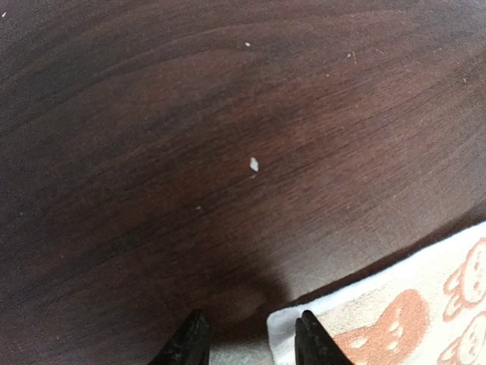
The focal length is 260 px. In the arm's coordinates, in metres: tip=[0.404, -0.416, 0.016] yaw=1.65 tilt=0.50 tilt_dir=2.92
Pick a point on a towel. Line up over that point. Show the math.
Towel: pixel (418, 312)
Spot straight below the gripper: (250, 317)
Offset right in the image ≈ 0.093 m
Offset up in the image ≈ -0.012 m
Image right, in the arm's axes = (cos(yaw), sin(yaw)) = (cos(1.65), sin(1.65)) = (-0.079, 0.997)
Image up, in the arm's axes = (-sin(yaw), cos(yaw)) = (-0.997, -0.079)
Move = offset right × image right + offset up × image up = 0.093 × (-0.079, 0.997) + (-0.012) × (-0.997, -0.079) = (0.005, 0.094) m
Target = tip + move = (0.404, -0.416) + (0.005, 0.094) = (0.409, -0.322) m
Distance to move = √(0.005² + 0.094²) = 0.094 m
Lined up to begin with (within 0.02 m)? 0.094 ≥ 0.02, so no
